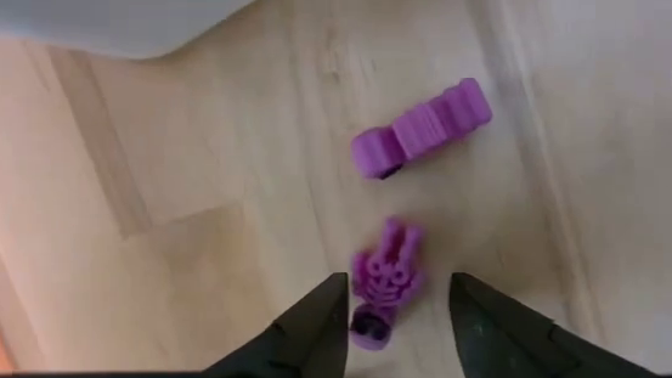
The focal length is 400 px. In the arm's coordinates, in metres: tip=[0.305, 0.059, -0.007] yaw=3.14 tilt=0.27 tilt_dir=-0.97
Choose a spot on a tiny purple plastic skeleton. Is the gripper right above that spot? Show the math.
Tiny purple plastic skeleton: pixel (388, 278)
Going straight down, the gripper lands at: (402, 291)
Gap right in the picture ≈ -0.003 m
Gap up in the picture ≈ 0.006 m
Picture right, in the arm's axes = (cos(yaw), sin(yaw)) = (cos(3.14), sin(3.14)) = (-1.000, 0.002)
Picture up, in the arm's axes = (-sin(yaw), cos(yaw)) = (-0.002, -1.000)
Move = gap right × picture right + gap up × picture up = -0.003 × (-1.000, 0.002) + 0.006 × (-0.002, -1.000) = (0.003, -0.006) m
Goal = tip + move = (0.305, 0.059) + (0.003, -0.006) = (0.308, 0.053) m
Distance to move = √(0.003² + (-0.006)²) = 0.007 m
Lined up (within 0.02 m)? 0.007 < 0.02, so yes
